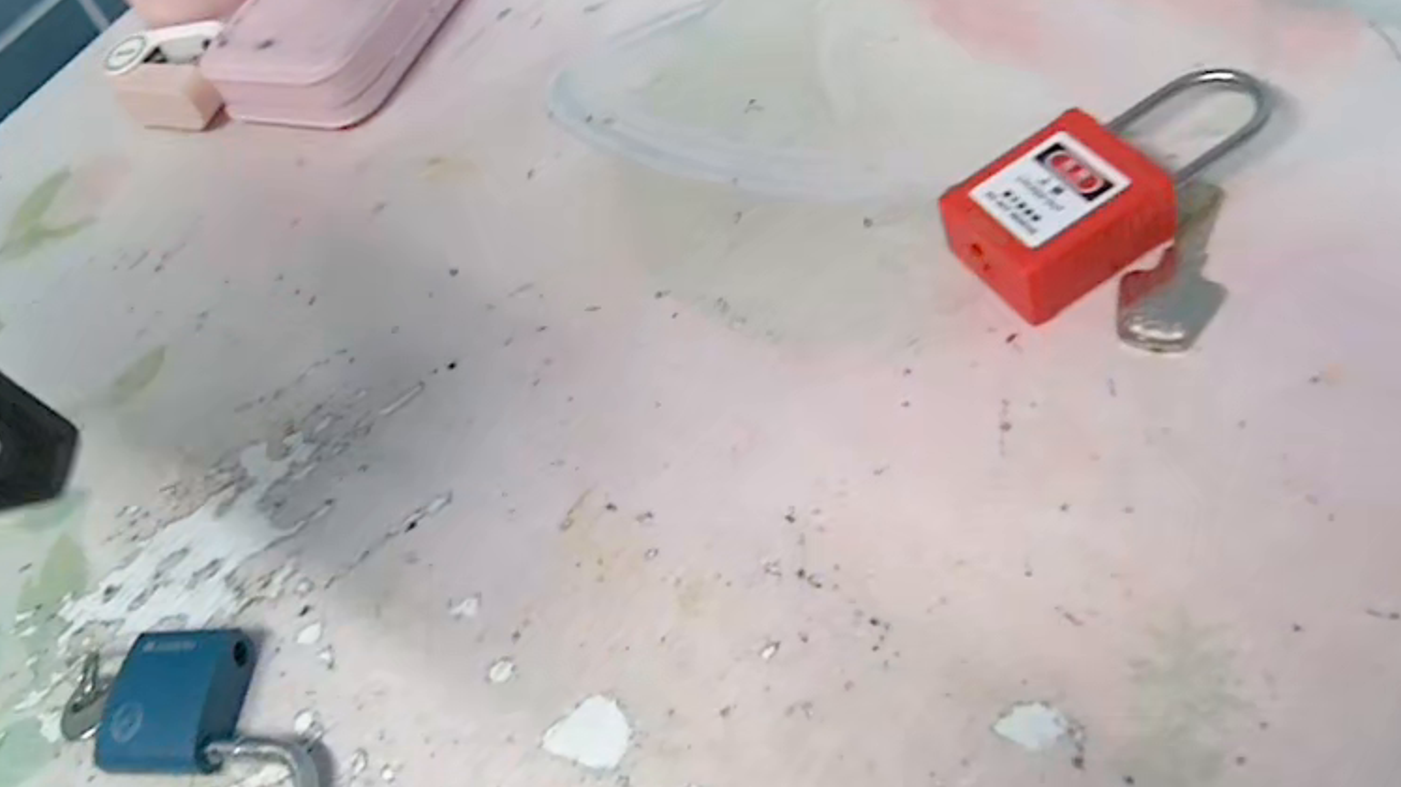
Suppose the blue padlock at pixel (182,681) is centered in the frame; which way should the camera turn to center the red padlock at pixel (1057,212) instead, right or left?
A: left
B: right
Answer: B
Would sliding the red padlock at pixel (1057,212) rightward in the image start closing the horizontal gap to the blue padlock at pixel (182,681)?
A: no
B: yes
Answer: A
